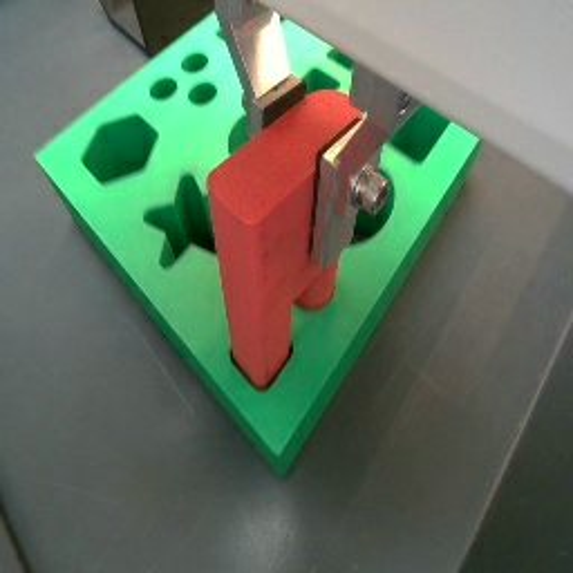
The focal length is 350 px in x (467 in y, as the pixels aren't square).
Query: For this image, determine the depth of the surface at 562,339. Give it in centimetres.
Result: Approx. 23.0 cm
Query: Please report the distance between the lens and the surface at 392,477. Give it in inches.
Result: Approx. 7.9 in
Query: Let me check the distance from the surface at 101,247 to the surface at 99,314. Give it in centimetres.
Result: Approx. 4.1 cm
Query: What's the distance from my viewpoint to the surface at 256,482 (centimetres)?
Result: Approx. 20.1 cm
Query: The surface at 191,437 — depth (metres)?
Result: Approx. 0.212 m
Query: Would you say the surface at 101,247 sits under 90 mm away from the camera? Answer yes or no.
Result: No
